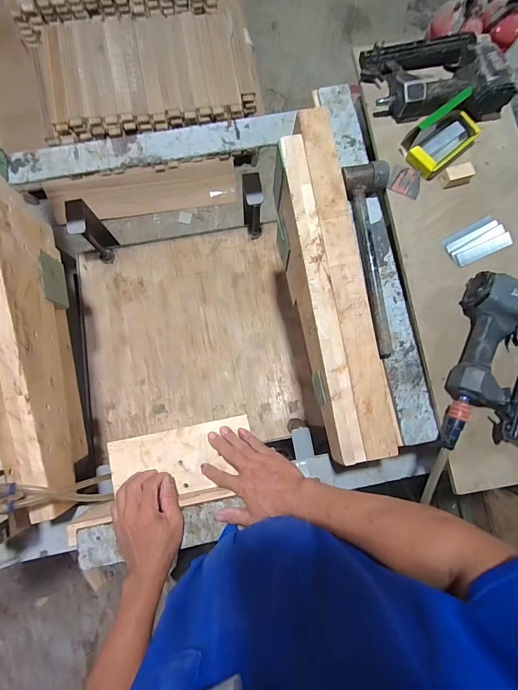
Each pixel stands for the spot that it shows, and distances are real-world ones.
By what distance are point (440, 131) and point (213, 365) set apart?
2.570ft

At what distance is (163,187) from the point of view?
4.646 feet

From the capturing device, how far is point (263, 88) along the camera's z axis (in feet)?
5.006

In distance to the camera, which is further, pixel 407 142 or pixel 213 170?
pixel 213 170

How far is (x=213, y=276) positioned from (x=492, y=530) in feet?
4.440

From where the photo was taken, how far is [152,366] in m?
1.026

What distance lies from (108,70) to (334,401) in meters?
1.391

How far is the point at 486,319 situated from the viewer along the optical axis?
1.701 feet

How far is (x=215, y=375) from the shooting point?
102.3cm

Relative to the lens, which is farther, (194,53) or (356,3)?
(356,3)

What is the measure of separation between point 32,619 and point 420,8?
10.212 feet

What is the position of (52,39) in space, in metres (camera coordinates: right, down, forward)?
(-0.724, -1.074, 1.157)

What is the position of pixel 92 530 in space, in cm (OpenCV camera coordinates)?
(-26.3, 29.4, 52.2)

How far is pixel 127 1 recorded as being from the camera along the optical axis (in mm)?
1220

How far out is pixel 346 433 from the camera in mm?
541

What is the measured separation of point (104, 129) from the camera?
114.5 centimetres

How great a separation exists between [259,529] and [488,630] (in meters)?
0.278

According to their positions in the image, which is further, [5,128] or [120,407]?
[5,128]

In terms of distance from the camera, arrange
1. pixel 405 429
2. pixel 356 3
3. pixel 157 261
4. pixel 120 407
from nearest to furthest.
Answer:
pixel 405 429 → pixel 120 407 → pixel 157 261 → pixel 356 3

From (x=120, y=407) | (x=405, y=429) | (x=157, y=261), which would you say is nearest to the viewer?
(x=405, y=429)

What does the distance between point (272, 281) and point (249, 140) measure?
17.20 inches

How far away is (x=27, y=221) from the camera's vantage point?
2.079 ft

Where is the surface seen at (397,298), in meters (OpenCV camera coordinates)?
(0.242, -0.081, 0.575)
